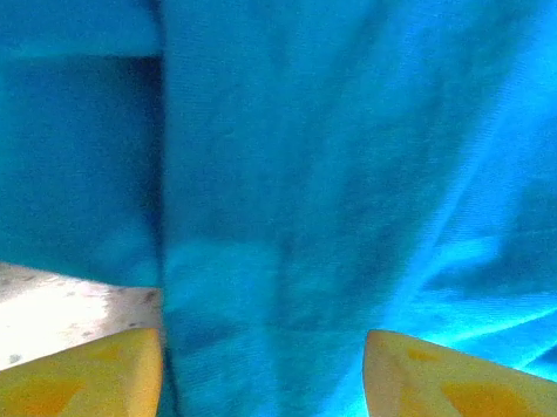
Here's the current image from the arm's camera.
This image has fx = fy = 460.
> Please tell me the depth of the point at 135,360 as seen from the camera.
77 mm
> Which sits closer to the camera, the point at 510,287 or the point at 551,395, in this frame?
The point at 551,395
> Would you say the point at 82,72 is behind the point at 333,243, depth-wise, from the camera's view? Reply YES or NO.
NO
> please estimate depth for the point at 160,381
94 mm
> Now find how far the point at 333,243 is from the point at 135,360.
60 mm
